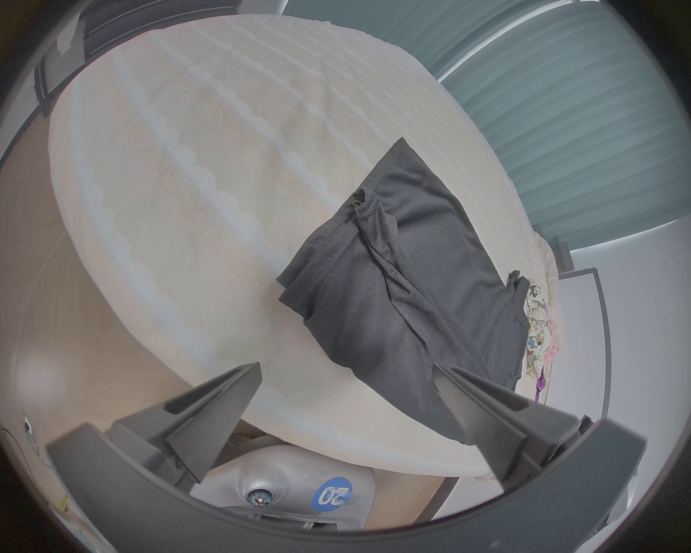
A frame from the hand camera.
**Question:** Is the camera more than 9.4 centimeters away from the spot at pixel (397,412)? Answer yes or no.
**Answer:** yes

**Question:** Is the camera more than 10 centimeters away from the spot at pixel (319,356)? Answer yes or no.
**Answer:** yes

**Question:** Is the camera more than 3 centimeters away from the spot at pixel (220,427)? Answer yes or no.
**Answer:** yes

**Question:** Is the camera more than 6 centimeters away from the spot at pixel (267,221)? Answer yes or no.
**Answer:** yes

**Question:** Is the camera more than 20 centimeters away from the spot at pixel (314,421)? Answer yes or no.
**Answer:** no

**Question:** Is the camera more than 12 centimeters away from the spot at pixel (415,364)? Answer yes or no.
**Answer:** yes

